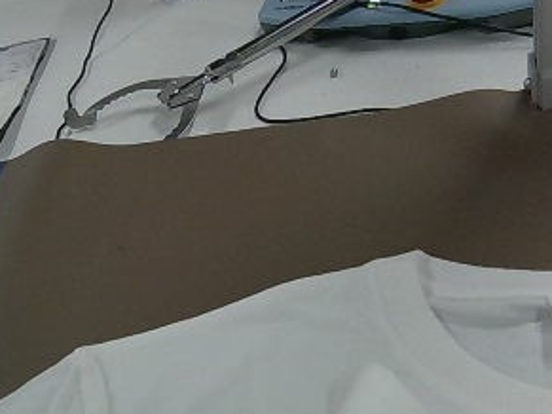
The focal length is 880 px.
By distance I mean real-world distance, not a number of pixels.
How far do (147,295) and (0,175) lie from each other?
0.200m

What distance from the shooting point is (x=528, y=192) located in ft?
1.625

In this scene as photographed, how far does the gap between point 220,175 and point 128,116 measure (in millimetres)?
331

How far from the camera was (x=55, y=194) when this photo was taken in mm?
585

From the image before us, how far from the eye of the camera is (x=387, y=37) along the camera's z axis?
0.894 meters

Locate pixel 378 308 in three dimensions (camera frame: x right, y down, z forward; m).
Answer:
(0.050, 0.050, 0.441)

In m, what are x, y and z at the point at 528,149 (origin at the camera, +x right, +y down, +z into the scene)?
(0.143, -0.032, 0.526)

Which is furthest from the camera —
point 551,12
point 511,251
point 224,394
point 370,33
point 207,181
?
point 370,33

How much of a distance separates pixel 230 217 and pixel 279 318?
0.099 metres

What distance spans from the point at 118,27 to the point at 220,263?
63.2 cm

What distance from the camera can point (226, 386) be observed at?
0.417 metres

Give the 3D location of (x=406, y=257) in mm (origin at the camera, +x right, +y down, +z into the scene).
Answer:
(67, 26, 465)

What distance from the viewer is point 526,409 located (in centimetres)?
37.9

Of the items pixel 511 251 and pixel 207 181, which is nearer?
pixel 511 251

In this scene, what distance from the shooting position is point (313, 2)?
36.21 inches

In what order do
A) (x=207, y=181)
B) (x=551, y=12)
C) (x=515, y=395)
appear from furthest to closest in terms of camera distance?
(x=207, y=181) → (x=551, y=12) → (x=515, y=395)

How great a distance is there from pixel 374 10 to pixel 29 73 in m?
0.397

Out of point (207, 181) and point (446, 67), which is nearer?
point (207, 181)

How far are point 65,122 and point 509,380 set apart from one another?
1.972 feet

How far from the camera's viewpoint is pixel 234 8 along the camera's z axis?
1.029 metres

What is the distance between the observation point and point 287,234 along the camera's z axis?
50.5 cm

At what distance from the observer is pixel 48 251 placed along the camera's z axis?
0.534 meters

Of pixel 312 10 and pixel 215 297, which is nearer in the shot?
pixel 215 297
